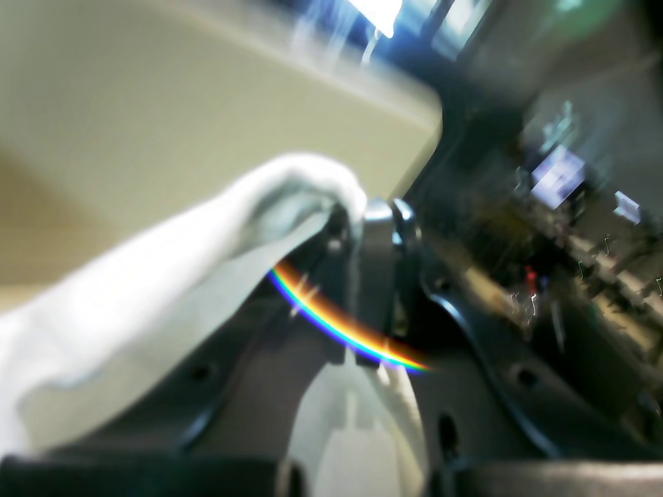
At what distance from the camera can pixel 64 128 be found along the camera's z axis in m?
0.380

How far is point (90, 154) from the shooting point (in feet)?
1.318

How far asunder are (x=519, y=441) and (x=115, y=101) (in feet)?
1.426

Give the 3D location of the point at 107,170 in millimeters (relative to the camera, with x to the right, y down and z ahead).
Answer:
(-232, -82, 418)

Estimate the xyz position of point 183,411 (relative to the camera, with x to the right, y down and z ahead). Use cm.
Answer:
(-2.1, 2.3, 5.6)

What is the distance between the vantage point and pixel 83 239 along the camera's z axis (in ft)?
1.498

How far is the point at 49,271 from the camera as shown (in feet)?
1.528

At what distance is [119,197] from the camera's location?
17.36 inches

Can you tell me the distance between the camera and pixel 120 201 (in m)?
0.444

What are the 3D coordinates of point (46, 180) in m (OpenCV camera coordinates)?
(-0.282, -0.068, 0.404)

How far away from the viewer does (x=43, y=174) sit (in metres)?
0.398

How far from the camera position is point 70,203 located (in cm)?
42.6

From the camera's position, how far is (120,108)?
1.260 ft
